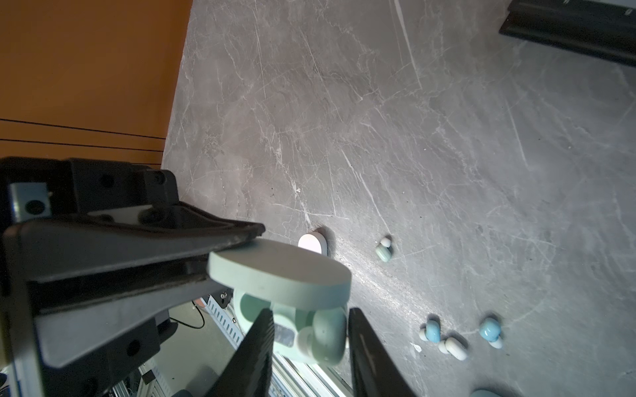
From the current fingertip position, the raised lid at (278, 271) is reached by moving 0.01m left, 0.03m up and 0.01m back.
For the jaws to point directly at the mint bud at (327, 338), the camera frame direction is down.
